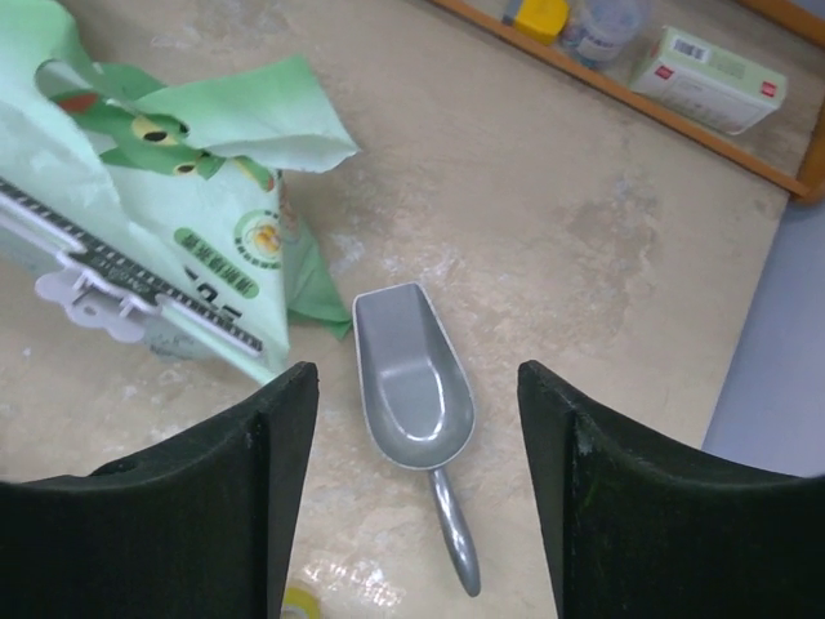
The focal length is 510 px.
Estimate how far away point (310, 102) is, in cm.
35.3
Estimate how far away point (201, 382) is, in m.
0.395
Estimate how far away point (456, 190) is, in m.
0.440
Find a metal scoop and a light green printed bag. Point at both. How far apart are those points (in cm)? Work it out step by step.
Metal scoop: pixel (419, 412), depth ≈ 40.8 cm
Light green printed bag: pixel (150, 200), depth ≈ 27.4 cm
Gap across the image ≈ 20.3 cm
Depth gap = 40.8 − 27.4 = 13.4 cm
Total distance = √(gap across the image² + depth gap²) = √(20.3² + 13.4²) = 24.3 cm
